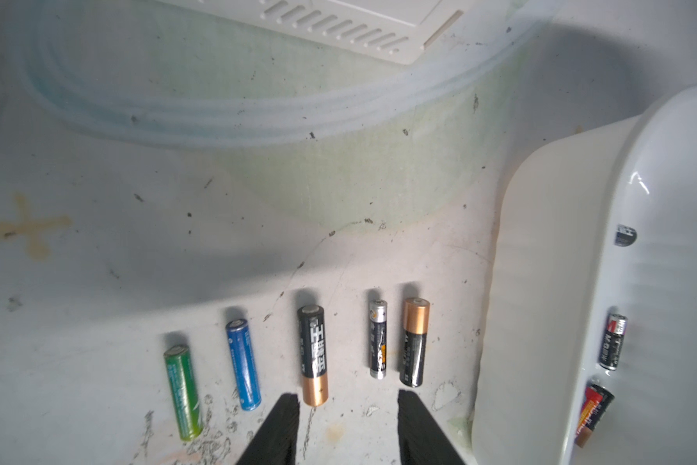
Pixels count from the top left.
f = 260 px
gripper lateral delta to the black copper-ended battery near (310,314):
left by 2 cm
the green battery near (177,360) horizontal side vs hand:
left
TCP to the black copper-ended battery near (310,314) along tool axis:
4 cm
